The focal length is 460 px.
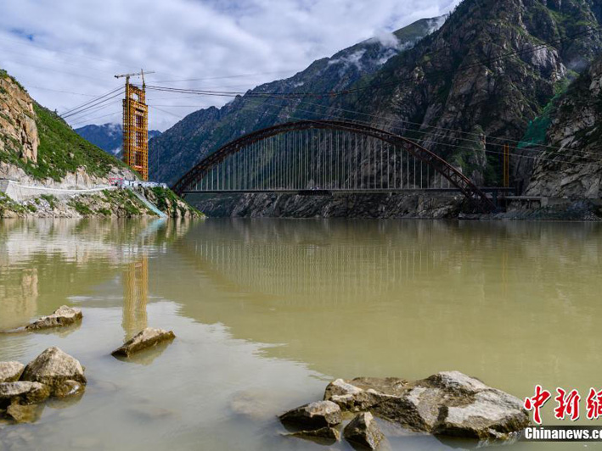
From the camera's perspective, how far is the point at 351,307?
33.1 feet

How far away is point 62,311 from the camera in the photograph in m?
8.42

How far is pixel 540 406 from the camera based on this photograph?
4986mm

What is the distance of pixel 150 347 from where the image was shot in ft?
23.0

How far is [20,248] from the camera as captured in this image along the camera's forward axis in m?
21.2

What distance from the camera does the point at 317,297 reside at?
11.2 metres

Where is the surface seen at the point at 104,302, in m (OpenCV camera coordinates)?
(-4.41, 1.72, 10.31)

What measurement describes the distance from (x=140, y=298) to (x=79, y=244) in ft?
53.0

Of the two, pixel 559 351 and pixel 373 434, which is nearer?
pixel 373 434

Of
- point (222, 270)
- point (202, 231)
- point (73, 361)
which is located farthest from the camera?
point (202, 231)

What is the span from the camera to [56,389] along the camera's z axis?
532 centimetres

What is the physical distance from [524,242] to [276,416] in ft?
90.5

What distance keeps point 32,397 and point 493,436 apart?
4.95 m

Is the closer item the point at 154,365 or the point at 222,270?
the point at 154,365

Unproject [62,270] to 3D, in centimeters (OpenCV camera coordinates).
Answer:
(-766, 146, 1483)

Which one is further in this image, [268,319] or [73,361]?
[268,319]

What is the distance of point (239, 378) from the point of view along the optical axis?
5.84 meters

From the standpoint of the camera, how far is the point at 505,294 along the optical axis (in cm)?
1132

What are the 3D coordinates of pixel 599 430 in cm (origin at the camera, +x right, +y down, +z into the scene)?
(298, 205, 449)

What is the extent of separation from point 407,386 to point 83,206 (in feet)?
265

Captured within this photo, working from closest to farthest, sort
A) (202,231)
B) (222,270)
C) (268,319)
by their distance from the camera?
(268,319) < (222,270) < (202,231)

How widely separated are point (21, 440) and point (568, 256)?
2137 centimetres

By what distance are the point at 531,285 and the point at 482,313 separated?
414cm
